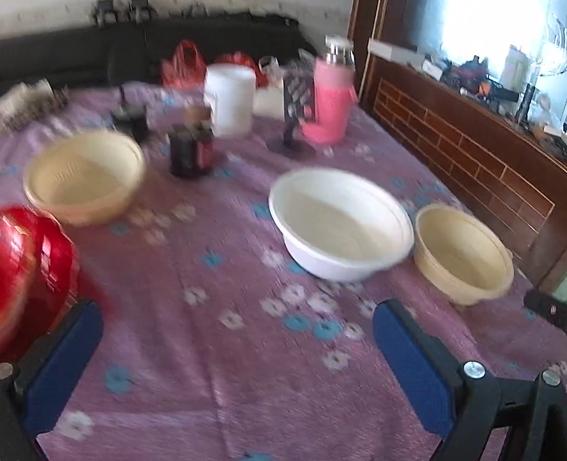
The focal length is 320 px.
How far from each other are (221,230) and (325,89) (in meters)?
0.30

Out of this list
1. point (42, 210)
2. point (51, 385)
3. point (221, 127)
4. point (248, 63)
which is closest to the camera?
point (51, 385)

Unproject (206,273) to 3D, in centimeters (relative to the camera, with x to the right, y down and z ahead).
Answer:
(-7.1, 4.1, 29.3)

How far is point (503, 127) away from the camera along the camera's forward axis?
31.12 inches

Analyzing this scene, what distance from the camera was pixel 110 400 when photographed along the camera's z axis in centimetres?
18.2

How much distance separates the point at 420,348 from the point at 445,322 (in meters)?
0.25

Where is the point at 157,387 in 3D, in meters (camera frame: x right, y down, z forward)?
(-0.087, 0.117, 0.201)

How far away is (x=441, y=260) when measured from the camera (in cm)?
37.2

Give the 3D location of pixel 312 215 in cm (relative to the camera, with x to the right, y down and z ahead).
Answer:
(3.3, -1.7, 36.6)

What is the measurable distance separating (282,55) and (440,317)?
1.49 metres

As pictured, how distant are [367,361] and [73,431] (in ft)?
0.78

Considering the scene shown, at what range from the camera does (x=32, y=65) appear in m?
0.99

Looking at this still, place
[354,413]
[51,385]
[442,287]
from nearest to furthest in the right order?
[51,385], [354,413], [442,287]

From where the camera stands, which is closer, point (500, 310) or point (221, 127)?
point (500, 310)

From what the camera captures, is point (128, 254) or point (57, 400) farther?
point (128, 254)

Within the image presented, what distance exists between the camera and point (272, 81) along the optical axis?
1.27 m

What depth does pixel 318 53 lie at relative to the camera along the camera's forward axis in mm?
1733

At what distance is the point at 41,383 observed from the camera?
57 mm

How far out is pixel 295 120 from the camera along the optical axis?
482 mm

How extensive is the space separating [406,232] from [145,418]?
28.6 cm

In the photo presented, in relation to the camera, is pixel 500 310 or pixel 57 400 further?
pixel 500 310

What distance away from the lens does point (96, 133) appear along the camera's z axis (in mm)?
340

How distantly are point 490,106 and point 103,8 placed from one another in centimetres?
171.5
